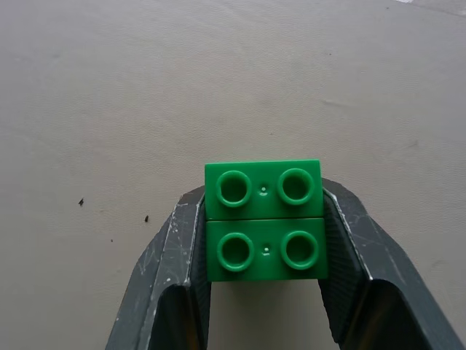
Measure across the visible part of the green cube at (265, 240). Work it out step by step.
Actual span ≈ 1.6 cm
Edge pixels: (265, 219), (267, 279)
Span in pixels = √((267 − 265)² + (279 − 219)²) = 60 px
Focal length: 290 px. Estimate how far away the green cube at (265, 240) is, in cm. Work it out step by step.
Distance from the camera = focal length × actual span ÷ span in pixels = 290 × 1.6 ÷ 60 = 7.7 cm
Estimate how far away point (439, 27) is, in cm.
13.1
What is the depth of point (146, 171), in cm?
12.1
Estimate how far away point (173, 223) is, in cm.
7.2
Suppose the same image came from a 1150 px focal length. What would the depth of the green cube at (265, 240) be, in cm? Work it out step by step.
Distance from the camera = focal length × actual span ÷ span in pixels = 1150 × 1.6 ÷ 60 = 30.7 cm
